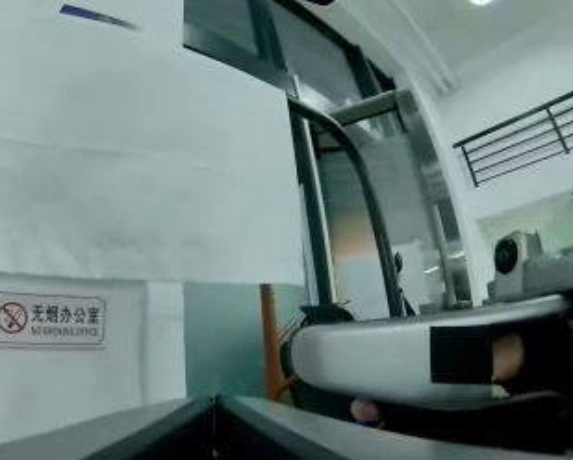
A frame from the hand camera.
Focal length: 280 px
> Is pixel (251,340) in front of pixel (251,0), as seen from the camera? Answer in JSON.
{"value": true}
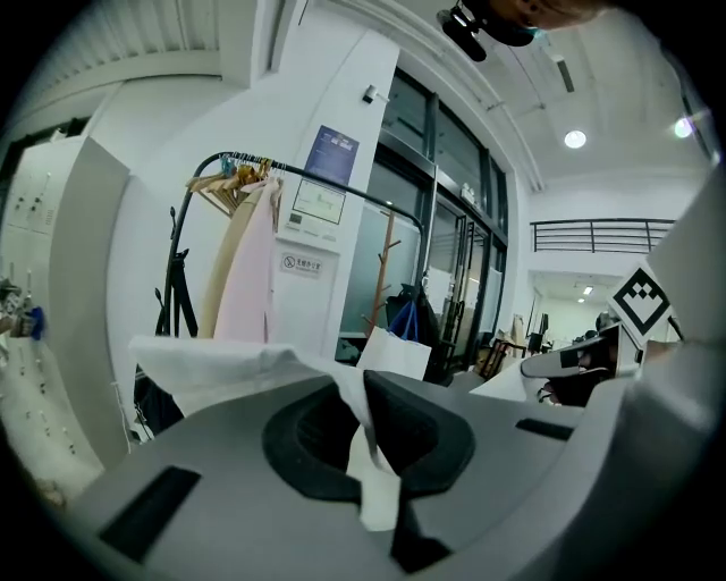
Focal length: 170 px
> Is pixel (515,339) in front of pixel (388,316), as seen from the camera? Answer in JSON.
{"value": false}
